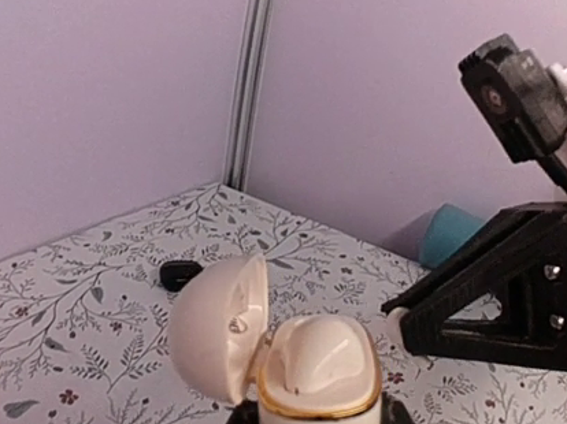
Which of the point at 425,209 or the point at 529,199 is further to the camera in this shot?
the point at 425,209

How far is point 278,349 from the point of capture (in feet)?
0.265

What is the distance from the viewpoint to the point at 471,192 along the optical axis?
0.663 meters

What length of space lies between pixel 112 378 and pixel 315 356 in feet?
1.229

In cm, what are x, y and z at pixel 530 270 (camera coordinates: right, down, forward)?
(10.1, 2.5, 17.3)

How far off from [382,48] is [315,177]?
24.8 centimetres

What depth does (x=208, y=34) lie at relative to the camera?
0.693m

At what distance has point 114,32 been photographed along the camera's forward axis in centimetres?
54.2

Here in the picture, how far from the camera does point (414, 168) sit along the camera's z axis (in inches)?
27.64

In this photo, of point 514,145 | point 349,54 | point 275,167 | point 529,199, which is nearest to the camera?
point 514,145

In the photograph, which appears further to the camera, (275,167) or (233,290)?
(275,167)

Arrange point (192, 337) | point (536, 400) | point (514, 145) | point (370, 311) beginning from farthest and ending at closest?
point (370, 311) → point (536, 400) → point (514, 145) → point (192, 337)

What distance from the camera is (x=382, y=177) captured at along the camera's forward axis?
73.5 cm

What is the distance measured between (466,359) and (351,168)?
60.4cm

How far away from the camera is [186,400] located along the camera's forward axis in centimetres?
38.6

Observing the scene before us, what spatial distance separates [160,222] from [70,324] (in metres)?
0.259

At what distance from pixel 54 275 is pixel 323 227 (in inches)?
16.44

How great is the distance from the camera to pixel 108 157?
0.615 metres

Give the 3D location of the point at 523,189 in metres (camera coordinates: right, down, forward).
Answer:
(0.350, -0.030, 0.619)

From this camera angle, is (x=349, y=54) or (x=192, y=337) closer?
(x=192, y=337)

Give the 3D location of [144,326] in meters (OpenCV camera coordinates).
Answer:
(-0.145, 0.119, 0.464)

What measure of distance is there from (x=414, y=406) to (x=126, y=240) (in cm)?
42.0

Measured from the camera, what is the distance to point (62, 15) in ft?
1.533
